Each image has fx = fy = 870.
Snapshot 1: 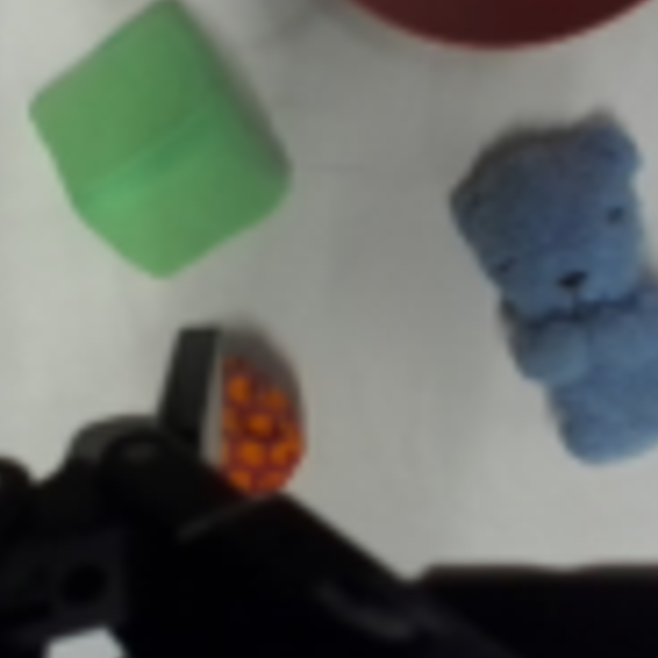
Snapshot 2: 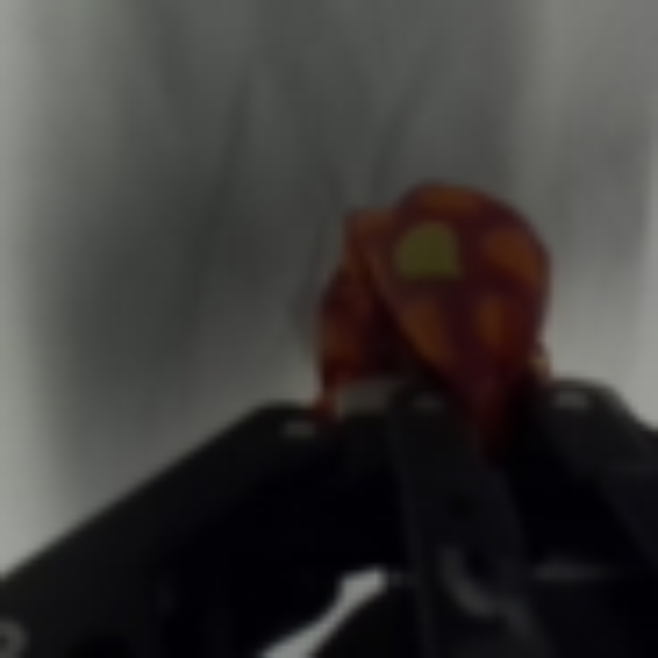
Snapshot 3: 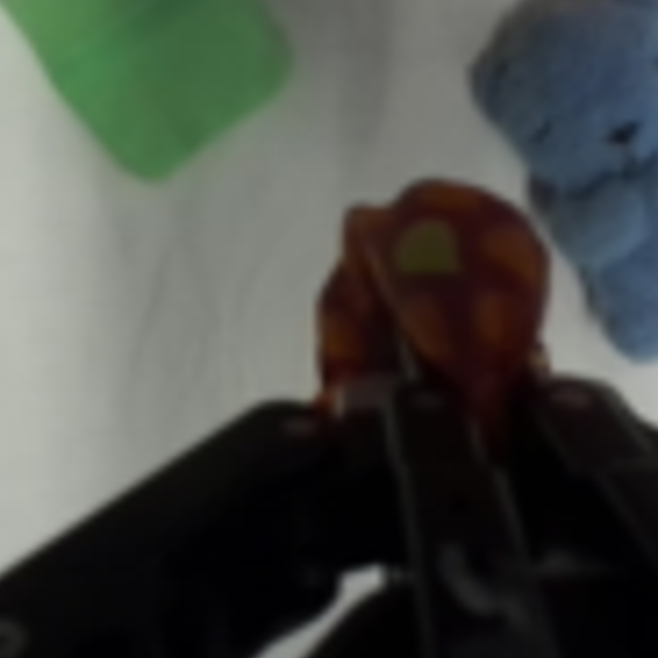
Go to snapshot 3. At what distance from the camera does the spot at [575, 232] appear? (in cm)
31 cm from the camera.
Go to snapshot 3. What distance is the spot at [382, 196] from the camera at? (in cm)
36 cm.
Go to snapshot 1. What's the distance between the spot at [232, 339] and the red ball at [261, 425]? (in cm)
It comes to 5 cm.
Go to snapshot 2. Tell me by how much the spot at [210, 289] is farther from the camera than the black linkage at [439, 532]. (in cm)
11 cm farther.
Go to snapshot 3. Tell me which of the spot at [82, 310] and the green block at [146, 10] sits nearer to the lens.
The green block at [146, 10] is nearer.
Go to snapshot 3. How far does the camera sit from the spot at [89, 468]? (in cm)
I'd say 39 cm.
